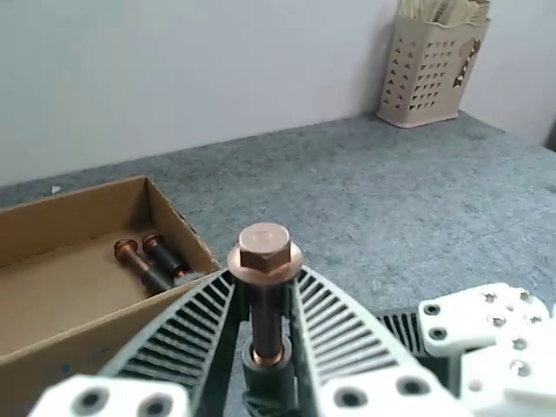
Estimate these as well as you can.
the beige perforated holder at 433,65 z-depth = 58.7 centimetres
the copper bolt at 265,252 range from camera = 10.9 centimetres
depth of the point at 387,218 = 42.2 centimetres
the point at 207,239 depth estimate = 37.4 centimetres
the point at 195,147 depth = 52.5 centimetres
distance to the point at 432,281 minus distance to the point at 311,319 = 24.9 centimetres
the point at 340,334 distance from lens = 9.2 centimetres
est. distance the copper bolt at 265,252 to the beige perforated holder at 433,65 = 57.9 centimetres
